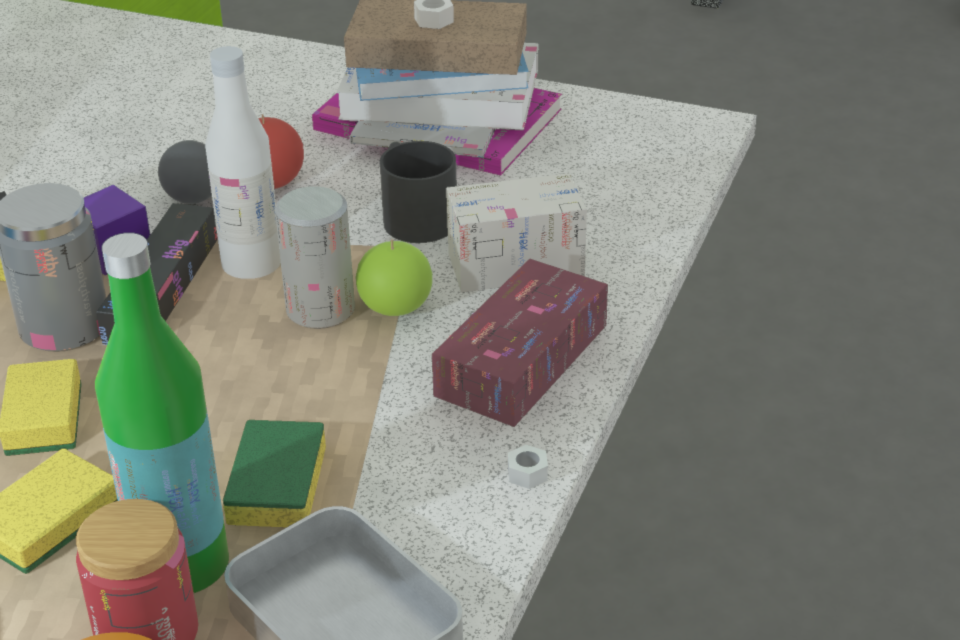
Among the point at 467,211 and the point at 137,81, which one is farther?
the point at 137,81

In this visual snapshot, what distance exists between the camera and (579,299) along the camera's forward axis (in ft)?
4.786

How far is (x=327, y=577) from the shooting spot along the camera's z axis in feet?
4.087

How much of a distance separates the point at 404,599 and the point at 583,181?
634 mm

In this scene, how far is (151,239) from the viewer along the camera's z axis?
1.569 metres

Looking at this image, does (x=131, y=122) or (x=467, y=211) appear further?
(x=131, y=122)

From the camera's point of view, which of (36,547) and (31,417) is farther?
(31,417)

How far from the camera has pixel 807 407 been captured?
2.607m

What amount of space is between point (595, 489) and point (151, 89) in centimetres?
95.8

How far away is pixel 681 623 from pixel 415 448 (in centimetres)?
97.7

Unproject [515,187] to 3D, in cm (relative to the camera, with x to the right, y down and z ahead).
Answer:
(3.5, -12.9, 155.9)

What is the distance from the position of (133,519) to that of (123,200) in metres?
0.526

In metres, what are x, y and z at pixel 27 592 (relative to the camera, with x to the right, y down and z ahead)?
(-0.351, 0.212, 1.242)

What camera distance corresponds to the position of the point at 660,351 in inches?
107.62

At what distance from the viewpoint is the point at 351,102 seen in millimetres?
1760

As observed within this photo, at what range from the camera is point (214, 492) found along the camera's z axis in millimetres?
1211

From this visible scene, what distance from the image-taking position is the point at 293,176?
66.80 inches
